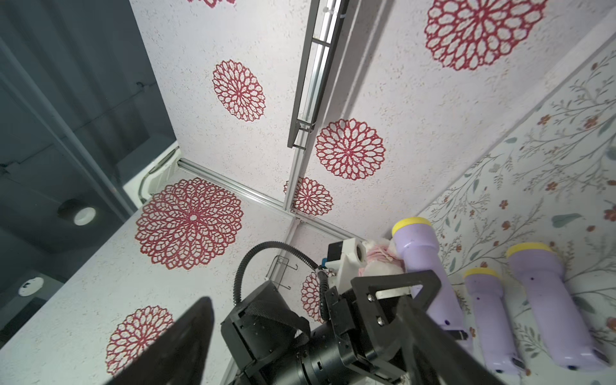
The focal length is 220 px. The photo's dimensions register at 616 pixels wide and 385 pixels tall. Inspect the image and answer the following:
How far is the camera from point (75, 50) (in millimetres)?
2032

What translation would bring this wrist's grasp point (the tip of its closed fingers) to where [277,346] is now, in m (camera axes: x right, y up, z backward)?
(-0.028, -0.094, -0.116)

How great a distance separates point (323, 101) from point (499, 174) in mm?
406

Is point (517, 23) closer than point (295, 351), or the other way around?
point (295, 351)

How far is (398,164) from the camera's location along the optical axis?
24.20 inches

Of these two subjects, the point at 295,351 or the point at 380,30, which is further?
the point at 380,30

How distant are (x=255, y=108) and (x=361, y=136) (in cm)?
32.0

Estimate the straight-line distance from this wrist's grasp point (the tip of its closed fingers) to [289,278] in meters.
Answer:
0.738

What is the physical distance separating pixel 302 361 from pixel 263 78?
1.863 feet

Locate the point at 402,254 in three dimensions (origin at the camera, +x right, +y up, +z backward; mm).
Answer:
(106, -67, -234)

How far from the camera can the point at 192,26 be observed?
53.0 centimetres

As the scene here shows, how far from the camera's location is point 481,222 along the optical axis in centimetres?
41.7

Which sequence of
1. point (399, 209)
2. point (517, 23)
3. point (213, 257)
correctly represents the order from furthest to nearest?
point (213, 257) > point (399, 209) > point (517, 23)

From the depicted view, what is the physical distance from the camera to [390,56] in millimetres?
454

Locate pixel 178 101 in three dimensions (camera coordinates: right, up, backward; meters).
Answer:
(-0.424, 0.272, -0.719)

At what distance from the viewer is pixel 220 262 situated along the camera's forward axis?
30.73 inches

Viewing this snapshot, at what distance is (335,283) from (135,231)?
2.735 ft

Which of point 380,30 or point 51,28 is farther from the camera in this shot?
point 51,28

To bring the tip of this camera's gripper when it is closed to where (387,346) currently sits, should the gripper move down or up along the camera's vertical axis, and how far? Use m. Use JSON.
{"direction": "down", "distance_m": 0.065}

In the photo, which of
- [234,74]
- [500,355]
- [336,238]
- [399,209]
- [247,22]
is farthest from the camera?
[336,238]

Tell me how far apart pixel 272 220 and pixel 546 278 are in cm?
78.6

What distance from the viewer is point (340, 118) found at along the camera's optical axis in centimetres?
57.9

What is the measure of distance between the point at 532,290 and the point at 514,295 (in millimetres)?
63

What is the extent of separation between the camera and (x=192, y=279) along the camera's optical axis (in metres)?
0.731

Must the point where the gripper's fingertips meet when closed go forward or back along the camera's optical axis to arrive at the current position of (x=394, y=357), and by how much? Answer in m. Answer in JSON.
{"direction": "forward", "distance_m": 0.086}

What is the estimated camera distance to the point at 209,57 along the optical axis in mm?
574

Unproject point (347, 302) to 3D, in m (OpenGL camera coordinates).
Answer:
(0.039, -0.100, -0.201)
